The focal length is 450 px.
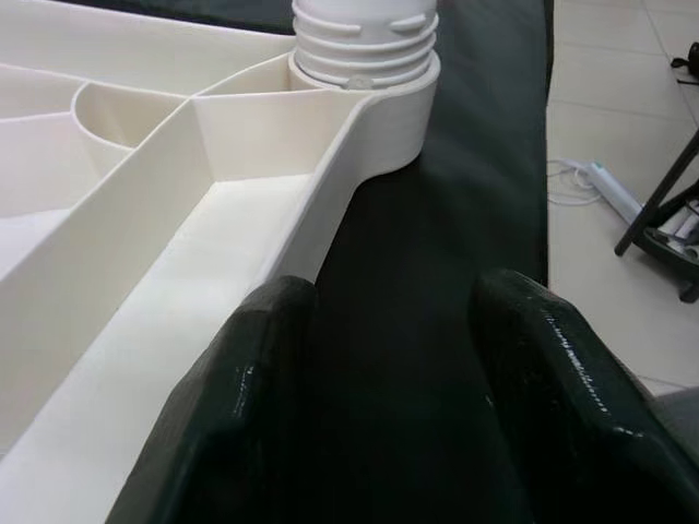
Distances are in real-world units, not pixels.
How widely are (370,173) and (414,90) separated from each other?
37 mm

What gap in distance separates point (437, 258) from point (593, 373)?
103 millimetres

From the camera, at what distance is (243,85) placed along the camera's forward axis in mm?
183

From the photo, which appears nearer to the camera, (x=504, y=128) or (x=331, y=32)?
(x=331, y=32)

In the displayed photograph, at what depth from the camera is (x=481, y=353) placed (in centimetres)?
9.3

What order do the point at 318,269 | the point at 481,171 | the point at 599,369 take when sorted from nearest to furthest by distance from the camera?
1. the point at 599,369
2. the point at 318,269
3. the point at 481,171

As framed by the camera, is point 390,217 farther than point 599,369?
Yes

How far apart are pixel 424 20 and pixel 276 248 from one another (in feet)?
0.36

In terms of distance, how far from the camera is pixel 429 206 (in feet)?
0.60

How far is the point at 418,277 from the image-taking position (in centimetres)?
15.3

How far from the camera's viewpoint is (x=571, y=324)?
68 mm

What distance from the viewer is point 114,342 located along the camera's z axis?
0.14 meters

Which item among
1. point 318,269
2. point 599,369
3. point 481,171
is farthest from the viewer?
point 481,171

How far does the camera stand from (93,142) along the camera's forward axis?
6.29 inches

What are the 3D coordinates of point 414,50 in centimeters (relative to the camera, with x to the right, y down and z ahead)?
(2.4, -8.0, 16.8)

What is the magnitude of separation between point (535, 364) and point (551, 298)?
0.01 m

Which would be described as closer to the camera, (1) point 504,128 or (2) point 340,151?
(2) point 340,151

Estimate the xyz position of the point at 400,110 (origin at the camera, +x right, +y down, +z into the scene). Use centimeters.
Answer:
(1.9, -5.9, 17.5)

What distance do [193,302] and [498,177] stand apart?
13.5 cm

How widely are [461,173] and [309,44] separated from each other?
8.4cm

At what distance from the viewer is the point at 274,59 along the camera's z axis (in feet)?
0.62

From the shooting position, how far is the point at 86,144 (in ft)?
0.53

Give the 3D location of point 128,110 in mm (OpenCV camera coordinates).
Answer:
(-91, -61, 179)
